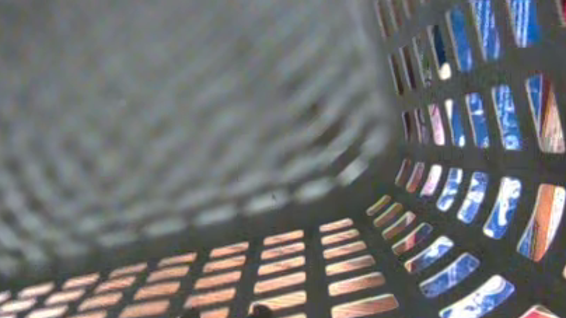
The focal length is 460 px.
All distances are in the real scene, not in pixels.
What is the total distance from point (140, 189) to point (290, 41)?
0.15 metres

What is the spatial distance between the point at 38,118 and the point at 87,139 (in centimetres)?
4.3

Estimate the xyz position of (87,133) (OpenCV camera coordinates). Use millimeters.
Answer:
(-144, -19, 321)

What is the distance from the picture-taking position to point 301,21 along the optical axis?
310 millimetres

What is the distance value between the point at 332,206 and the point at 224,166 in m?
0.08

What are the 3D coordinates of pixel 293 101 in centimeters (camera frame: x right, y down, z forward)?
(0.6, -3.9, 31.4)

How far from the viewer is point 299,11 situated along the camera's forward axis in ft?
1.02

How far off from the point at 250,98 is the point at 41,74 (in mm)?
159

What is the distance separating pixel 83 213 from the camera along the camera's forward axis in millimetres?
324

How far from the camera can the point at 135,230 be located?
0.32 meters

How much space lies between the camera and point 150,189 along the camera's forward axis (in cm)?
32.0

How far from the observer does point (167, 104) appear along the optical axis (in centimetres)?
31.7

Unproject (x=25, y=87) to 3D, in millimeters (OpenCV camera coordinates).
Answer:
(-193, -54, 323)

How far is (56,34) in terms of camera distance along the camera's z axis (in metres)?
0.32

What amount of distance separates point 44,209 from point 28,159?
0.04 m

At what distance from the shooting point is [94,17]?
0.32m

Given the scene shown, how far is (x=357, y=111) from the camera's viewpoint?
312 millimetres

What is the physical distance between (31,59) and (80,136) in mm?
70
